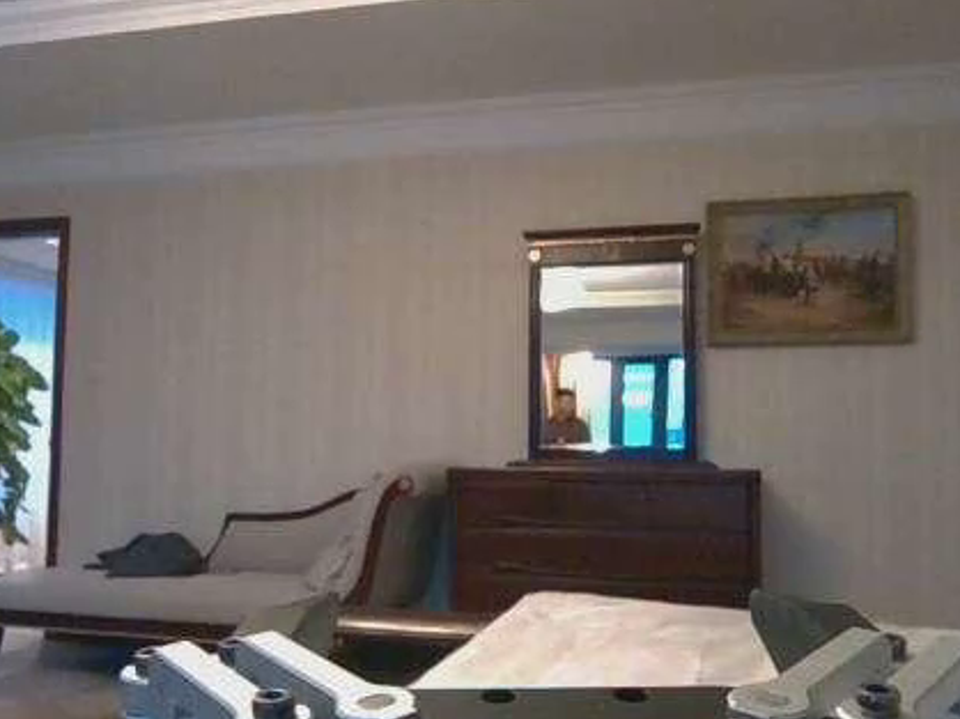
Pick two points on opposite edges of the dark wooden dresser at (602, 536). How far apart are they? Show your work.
True span ~ 109.8 cm
Edge pixels: (454, 539), (759, 533)
Span in pixels = sqrt((759 - 454)**2 + (539 - 533)**2) = 305 px
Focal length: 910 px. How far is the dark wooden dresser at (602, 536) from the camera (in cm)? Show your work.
Distance = focal length * true span / span in pixels = 910 * 109.8 / 305 = 327.6 cm
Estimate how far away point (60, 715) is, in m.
3.031
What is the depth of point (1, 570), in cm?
533.1
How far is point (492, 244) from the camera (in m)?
3.906
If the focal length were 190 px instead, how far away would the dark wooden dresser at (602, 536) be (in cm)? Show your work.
Distance = focal length * true span / span in pixels = 190 * 109.8 / 305 = 68.4 cm
